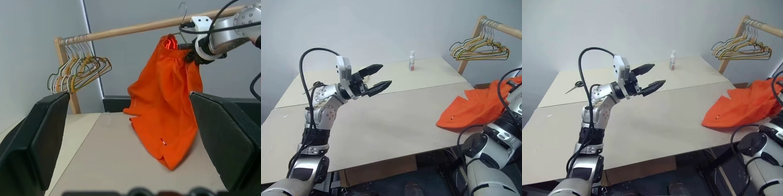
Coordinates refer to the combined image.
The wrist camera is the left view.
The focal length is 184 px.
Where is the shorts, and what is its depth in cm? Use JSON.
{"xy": [163, 101], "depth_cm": 61.1}
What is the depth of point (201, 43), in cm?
42.1
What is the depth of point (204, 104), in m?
0.090
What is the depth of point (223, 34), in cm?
37.3
